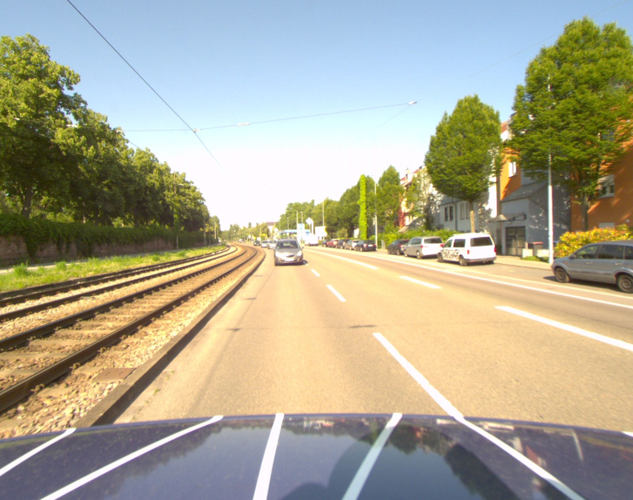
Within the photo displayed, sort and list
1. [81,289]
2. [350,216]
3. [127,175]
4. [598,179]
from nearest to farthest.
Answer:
[81,289]
[598,179]
[127,175]
[350,216]

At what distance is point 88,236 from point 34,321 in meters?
22.5

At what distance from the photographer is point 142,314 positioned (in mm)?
7999

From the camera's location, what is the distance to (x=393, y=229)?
4776 cm

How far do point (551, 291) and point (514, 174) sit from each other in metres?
20.9

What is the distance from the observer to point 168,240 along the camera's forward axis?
159 ft

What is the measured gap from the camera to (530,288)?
13.0 meters

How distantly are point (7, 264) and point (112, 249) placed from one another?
42.5 ft

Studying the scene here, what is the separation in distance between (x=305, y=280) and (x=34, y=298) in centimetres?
903

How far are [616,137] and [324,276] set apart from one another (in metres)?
17.3

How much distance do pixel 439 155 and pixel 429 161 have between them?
241cm

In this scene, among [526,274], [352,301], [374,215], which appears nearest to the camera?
[352,301]

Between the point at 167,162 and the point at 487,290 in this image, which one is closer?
the point at 487,290

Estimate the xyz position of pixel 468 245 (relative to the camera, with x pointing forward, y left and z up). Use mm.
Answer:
(20722, -8411, 274)

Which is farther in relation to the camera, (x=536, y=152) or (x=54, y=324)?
(x=536, y=152)

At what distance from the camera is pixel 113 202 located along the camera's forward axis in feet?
113

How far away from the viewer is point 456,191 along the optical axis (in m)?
29.6

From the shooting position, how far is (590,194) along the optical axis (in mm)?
19255

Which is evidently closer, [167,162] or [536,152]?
[536,152]

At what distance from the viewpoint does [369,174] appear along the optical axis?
58866mm

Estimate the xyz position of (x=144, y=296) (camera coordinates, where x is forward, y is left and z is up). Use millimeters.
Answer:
(9809, 5132, -1365)

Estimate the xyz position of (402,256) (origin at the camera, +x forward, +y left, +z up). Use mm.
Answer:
(31809, -7362, -522)

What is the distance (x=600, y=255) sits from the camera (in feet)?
40.0
